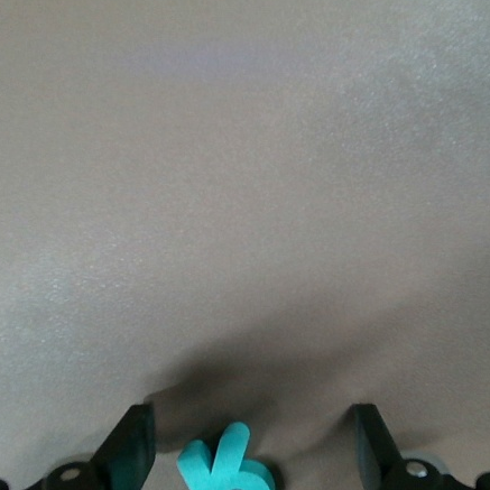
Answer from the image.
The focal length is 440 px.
In the end effector's own frame, reaching the blue foam letter takes a move of 6 mm to the left, 16 mm down and 20 mm back.
